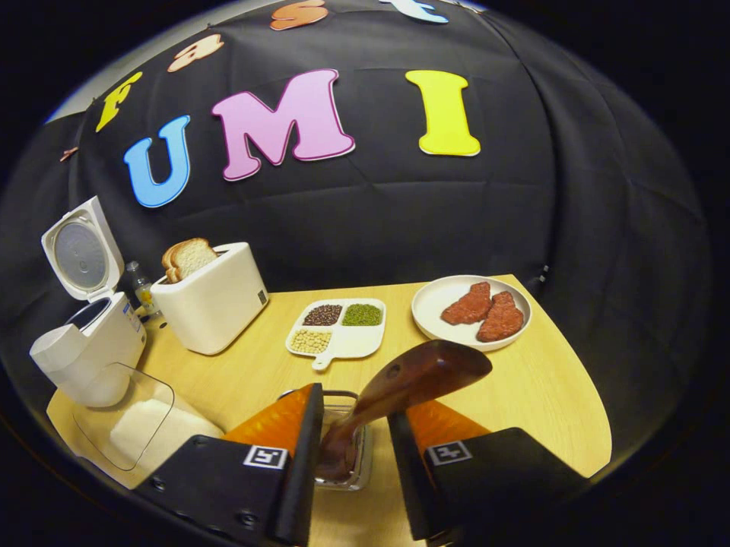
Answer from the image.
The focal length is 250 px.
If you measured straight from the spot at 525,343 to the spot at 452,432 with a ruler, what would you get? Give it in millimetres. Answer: About 292 millimeters apart.
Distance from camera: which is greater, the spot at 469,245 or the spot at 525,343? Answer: That would be the spot at 469,245.
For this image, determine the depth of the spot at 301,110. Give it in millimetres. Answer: I'd estimate 451 millimeters.
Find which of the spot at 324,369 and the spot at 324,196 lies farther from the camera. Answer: That's the spot at 324,196.
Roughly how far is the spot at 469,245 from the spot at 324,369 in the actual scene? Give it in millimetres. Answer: About 498 millimeters.
